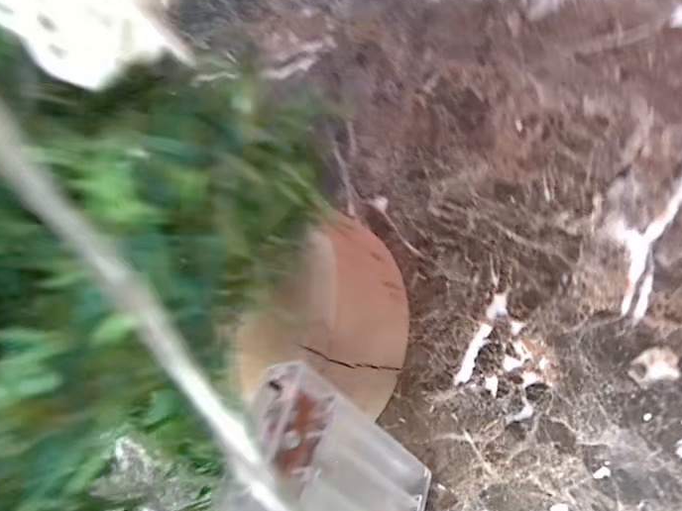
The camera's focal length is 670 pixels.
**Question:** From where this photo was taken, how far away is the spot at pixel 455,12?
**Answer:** 31.2 centimetres

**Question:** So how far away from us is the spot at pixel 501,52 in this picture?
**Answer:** 28.9 centimetres

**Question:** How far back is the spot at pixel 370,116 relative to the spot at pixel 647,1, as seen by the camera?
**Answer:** 7.7 centimetres

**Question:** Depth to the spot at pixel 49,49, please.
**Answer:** 11.4 centimetres

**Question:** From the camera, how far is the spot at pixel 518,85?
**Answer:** 27.9 centimetres

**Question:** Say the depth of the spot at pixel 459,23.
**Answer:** 30.8 centimetres

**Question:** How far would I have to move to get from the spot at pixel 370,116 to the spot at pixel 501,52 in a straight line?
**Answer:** 7.0 centimetres

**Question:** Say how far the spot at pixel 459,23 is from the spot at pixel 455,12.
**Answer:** 0.7 centimetres

